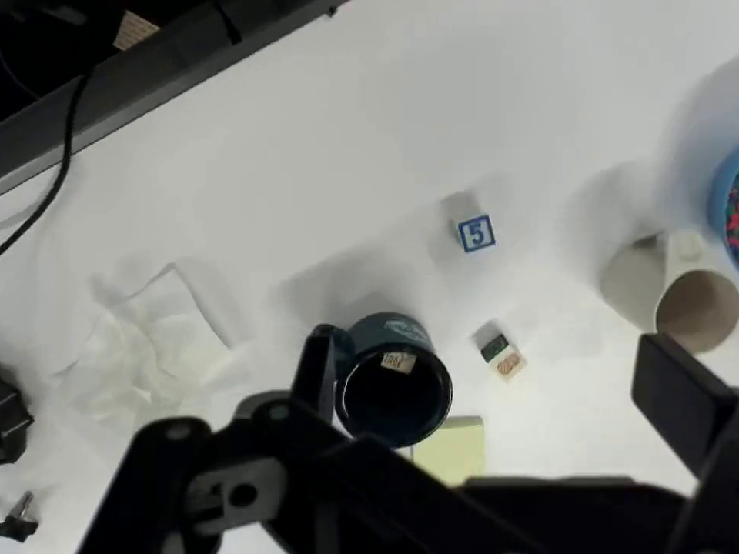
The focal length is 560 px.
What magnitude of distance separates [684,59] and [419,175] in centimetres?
25.7

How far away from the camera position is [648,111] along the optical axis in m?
0.52

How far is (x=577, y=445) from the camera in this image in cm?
62.3

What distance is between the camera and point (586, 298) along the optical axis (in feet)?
1.87

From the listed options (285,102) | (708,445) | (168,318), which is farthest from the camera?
(168,318)

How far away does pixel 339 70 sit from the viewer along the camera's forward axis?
0.49 metres

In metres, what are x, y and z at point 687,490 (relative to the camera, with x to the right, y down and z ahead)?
(0.371, 0.249, 0.649)

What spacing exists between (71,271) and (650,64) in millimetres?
567

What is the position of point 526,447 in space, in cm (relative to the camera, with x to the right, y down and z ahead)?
(17.5, 18.9, 62.2)

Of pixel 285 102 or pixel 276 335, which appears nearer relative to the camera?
pixel 285 102

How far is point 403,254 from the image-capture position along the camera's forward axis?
548 mm

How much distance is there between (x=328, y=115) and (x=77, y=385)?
0.37 metres

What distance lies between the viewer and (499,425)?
0.61 meters

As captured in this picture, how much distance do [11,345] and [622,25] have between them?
0.65 meters

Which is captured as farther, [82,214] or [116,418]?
[116,418]

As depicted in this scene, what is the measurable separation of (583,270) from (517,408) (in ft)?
0.54

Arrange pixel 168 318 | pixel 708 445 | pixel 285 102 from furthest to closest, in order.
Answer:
pixel 168 318 → pixel 285 102 → pixel 708 445

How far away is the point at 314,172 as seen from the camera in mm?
521

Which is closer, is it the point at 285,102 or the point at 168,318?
the point at 285,102

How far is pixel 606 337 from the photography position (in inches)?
22.97

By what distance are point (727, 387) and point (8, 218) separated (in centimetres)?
57.5

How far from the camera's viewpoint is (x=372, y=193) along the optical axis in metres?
0.53

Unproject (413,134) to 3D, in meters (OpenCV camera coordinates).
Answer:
(0.040, -0.130, 0.514)
